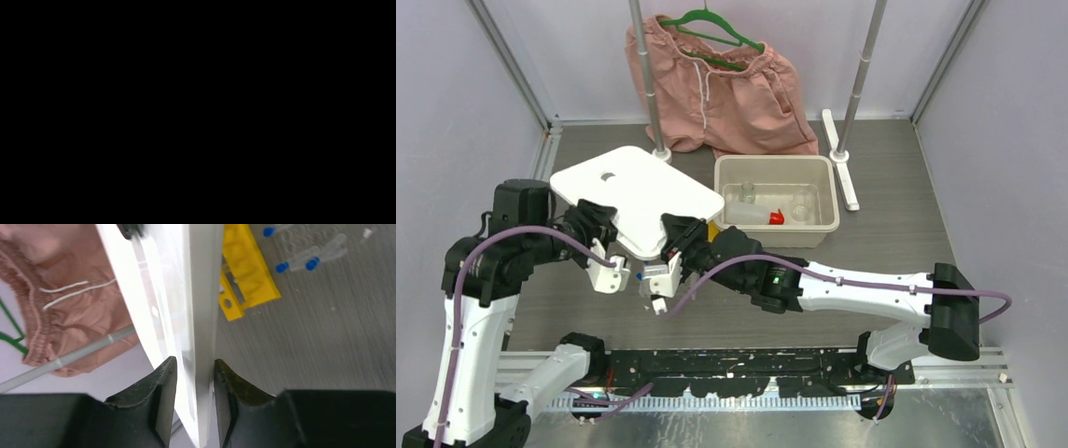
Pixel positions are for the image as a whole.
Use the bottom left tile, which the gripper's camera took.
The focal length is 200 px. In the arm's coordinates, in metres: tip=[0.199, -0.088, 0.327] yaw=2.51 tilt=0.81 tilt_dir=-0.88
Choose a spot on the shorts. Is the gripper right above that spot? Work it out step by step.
Shorts: at (70, 313)
Spot straight below the gripper: (336, 260)
Offset right in the picture ≈ -0.406 m
Offset up in the picture ≈ -0.141 m
Picture right, in the arm's axes = (cos(yaw), sin(yaw)) = (cos(2.51), sin(2.51)) = (-0.807, 0.590)
Picture up, in the arm's axes = (-sin(yaw), cos(yaw)) = (-0.590, -0.807)
Move = offset right · picture right + offset up · picture up = -0.406 · (-0.807, 0.590) + (-0.141) · (-0.590, -0.807) = (0.411, -0.126) m
New position = tip + move = (0.199, -0.088) + (0.411, -0.126) = (0.610, -0.214) m
Length of the move = √(0.411² + (-0.126)²) = 0.430 m
Lined up (within 0.02 m)? 0.430 ≥ 0.02, so no
